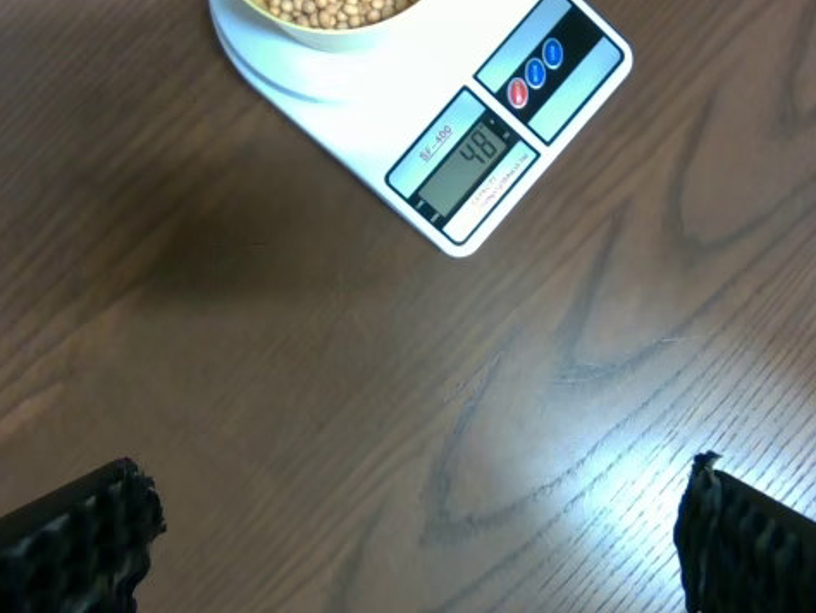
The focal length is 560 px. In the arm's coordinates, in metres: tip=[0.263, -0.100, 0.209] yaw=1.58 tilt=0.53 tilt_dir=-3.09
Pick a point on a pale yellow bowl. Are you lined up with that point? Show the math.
Pale yellow bowl: pixel (353, 38)
Where the gripper would land: (427, 394)
Error right in the image ≈ -0.034 m
Error up in the image ≈ 0.162 m
Image right, in the arm's axes = (cos(yaw), sin(yaw)) = (cos(1.58), sin(1.58)) = (-0.009, 1.000)
Image up, in the arm's axes = (-sin(yaw), cos(yaw)) = (-1.000, -0.009)
Move = error right × image right + error up × image up = -0.034 × (-0.009, 1.000) + 0.162 × (-1.000, -0.009) = (-0.162, -0.035) m
Goal = tip + move = (0.263, -0.100) + (-0.162, -0.035) = (0.101, -0.135) m
Distance to move = √((-0.162)² + (-0.035)²) = 0.166 m
Lined up (within 0.02 m)? 0.166 ≥ 0.02, so no
